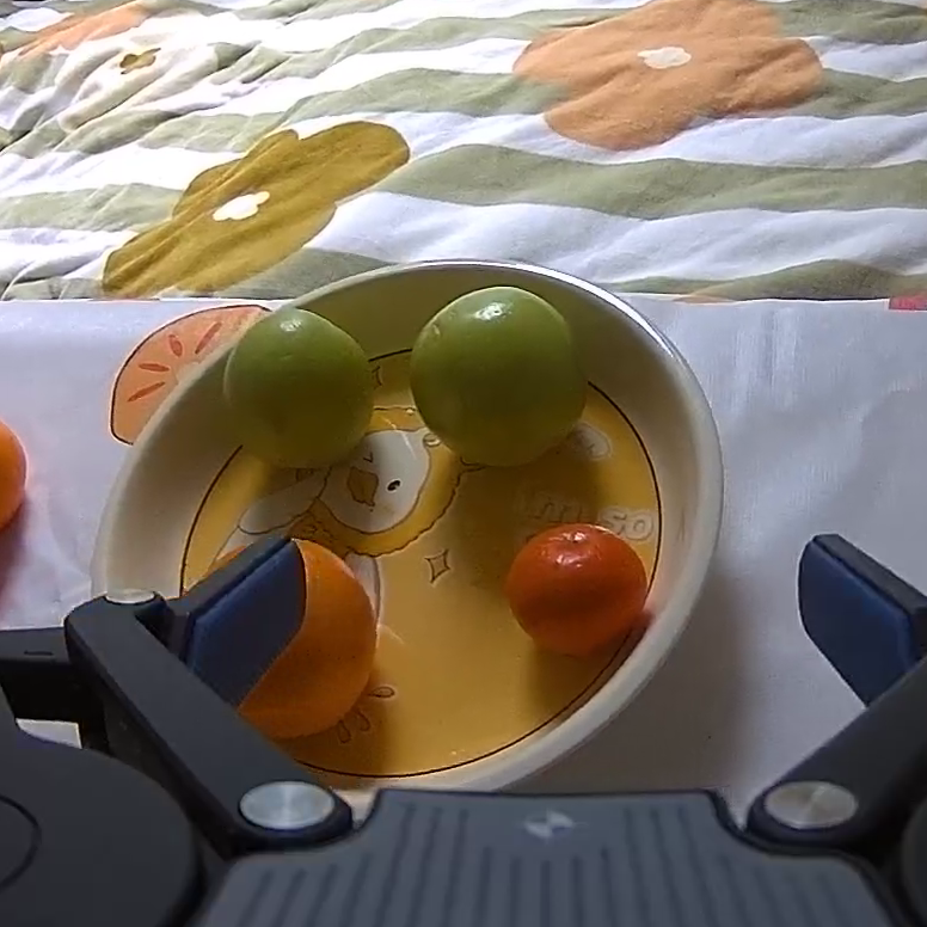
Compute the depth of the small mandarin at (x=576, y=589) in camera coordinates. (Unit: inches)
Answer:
8.8 inches
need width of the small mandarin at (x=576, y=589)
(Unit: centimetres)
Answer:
3.7 centimetres
